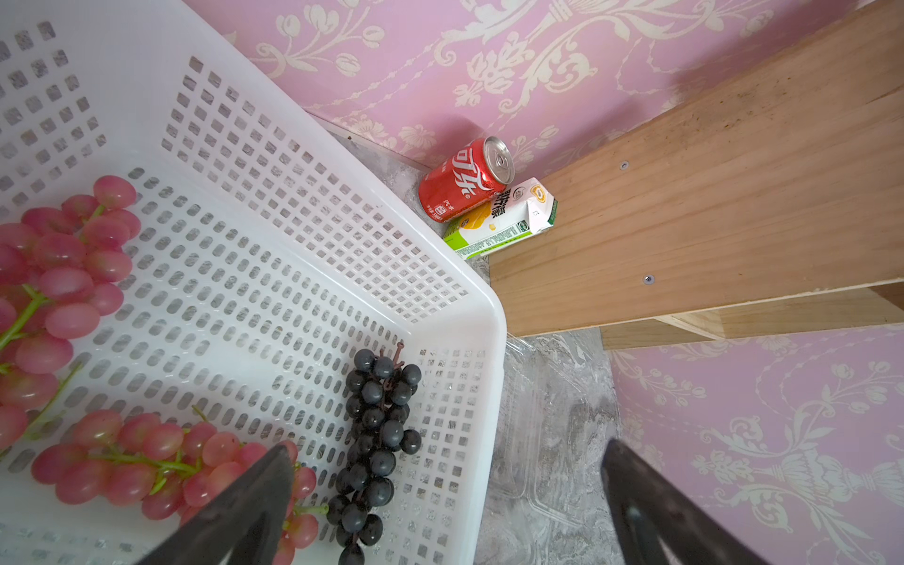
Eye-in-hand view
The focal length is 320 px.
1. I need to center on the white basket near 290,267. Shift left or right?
Left
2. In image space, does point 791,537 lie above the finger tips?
No
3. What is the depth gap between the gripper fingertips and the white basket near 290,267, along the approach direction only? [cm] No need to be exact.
Around 19 centimetres
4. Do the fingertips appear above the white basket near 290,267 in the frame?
No
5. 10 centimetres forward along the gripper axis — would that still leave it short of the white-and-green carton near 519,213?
Yes
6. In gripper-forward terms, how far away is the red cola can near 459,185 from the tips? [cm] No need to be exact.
Around 31 centimetres
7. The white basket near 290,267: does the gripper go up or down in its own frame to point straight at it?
Down
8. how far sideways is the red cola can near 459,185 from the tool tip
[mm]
Right: 13 millimetres
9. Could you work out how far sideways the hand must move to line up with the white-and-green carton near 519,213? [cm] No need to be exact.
Right: 8 centimetres
